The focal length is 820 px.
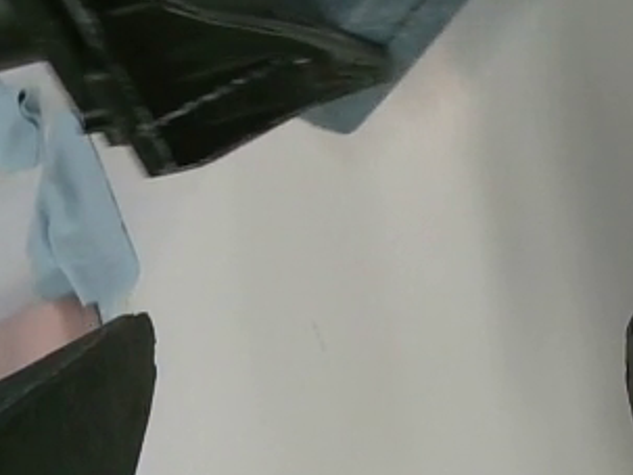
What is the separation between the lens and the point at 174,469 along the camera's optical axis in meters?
0.521

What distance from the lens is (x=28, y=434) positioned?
10.1 cm

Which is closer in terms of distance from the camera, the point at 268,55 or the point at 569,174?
the point at 268,55

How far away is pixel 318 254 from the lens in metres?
0.417

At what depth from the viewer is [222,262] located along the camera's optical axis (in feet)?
1.550

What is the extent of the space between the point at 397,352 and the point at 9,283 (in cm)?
40.0

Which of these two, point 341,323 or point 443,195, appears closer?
point 443,195

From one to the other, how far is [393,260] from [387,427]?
82 mm

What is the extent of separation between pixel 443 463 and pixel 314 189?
14.8cm

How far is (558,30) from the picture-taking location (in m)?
0.314

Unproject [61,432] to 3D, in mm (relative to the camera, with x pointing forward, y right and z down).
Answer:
(111, -34, 25)

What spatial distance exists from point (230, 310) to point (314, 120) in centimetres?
20.2

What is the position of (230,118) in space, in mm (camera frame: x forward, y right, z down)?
(268, -28, -39)

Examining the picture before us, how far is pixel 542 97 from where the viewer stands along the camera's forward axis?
0.321 meters

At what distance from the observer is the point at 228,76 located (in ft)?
0.850

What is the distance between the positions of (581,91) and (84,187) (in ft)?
1.212

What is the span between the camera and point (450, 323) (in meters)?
0.362

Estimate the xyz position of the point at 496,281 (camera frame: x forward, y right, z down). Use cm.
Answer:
(34.3, 7.6, 1.8)

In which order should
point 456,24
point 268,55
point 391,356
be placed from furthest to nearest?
point 391,356 > point 456,24 > point 268,55

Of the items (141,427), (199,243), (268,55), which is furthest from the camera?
(199,243)

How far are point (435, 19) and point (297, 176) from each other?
164 mm

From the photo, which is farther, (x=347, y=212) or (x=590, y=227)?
(x=347, y=212)

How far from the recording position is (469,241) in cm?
35.1
